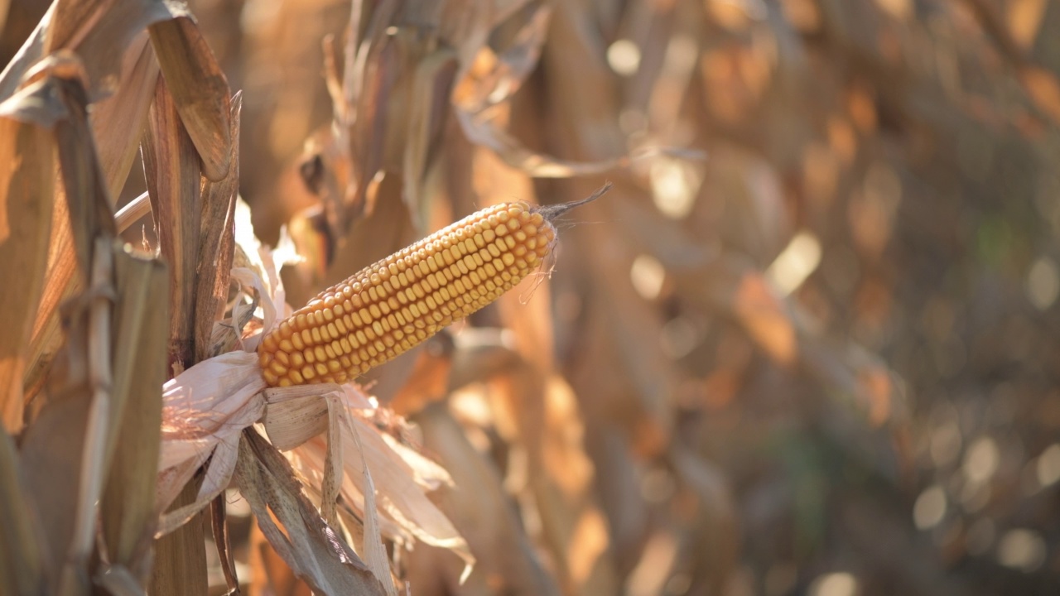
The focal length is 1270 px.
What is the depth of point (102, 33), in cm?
63.5
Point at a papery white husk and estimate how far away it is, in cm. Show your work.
Location: (245, 404)
Opposite edges: (194, 366), (470, 557)
Size in pixels = √((470 − 194)² + (557 − 366)²) = 336 px
Physical size ≈ 19.3 cm
Depth = focal length × physical size / size in pixels = 1270 × 19.3 / 336 = 72.9 cm
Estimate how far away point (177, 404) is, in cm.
68.6
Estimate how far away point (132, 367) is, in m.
0.605
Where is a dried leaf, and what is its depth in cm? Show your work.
Location: (135, 411)
Opposite edges: (128, 570), (141, 259)
Size in pixels = √((141 − 128)² + (570 − 259)²) = 311 px
Physical size ≈ 14.9 cm
Depth = focal length × physical size / size in pixels = 1270 × 14.9 / 311 = 60.8 cm
